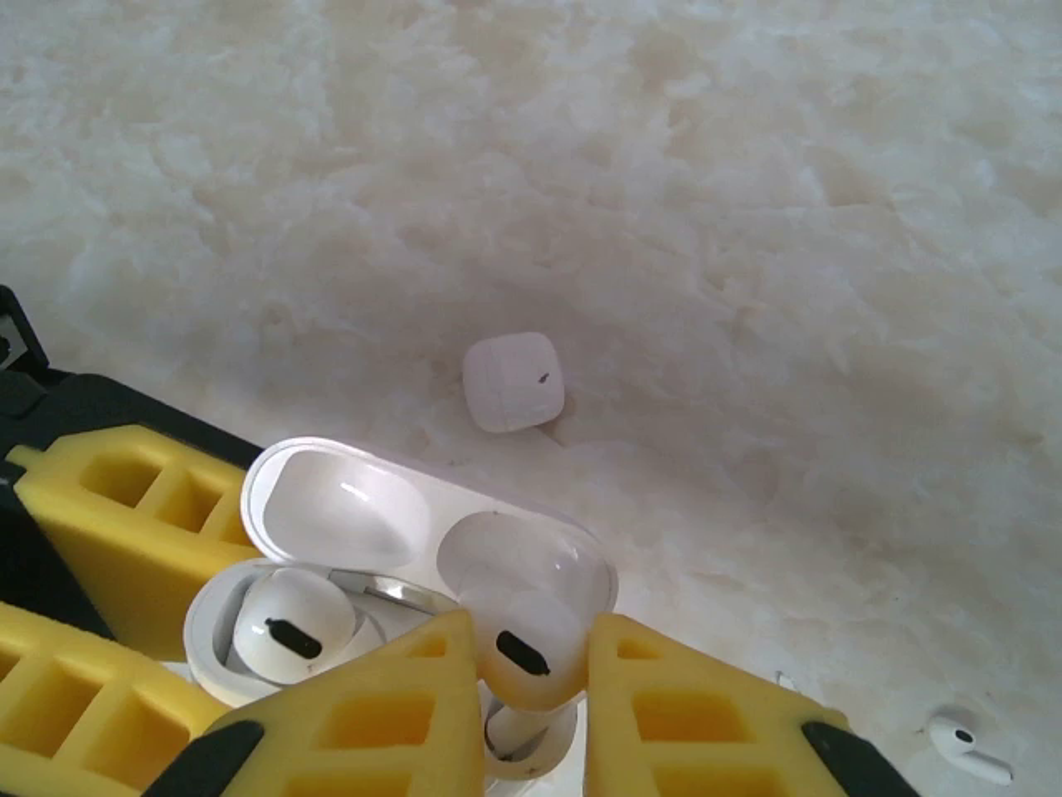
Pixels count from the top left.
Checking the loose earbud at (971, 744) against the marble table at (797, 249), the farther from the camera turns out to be the marble table.
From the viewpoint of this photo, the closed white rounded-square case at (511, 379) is 295 millimetres away.
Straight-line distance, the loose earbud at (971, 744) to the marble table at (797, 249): 226 millimetres.
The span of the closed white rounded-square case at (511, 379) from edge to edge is 45 millimetres.
